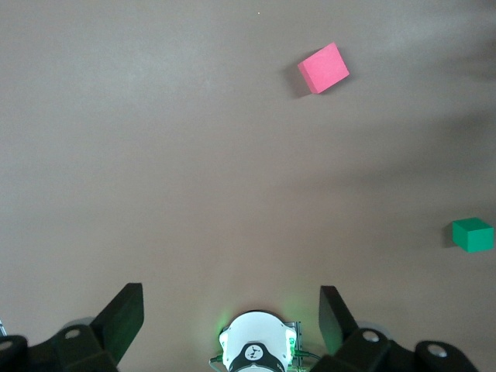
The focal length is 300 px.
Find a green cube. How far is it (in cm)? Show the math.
Position in the image: (473, 234)
Edges: (473, 218), (473, 252)
Apparent size = 252 - 218 = 34 px
Physical size ≈ 7.2 cm
Distance = focal length × physical size / apparent size = 300 × 7.2 / 34 = 63.5 cm
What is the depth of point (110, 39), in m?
0.550
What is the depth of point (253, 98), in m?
0.575
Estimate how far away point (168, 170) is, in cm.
62.5
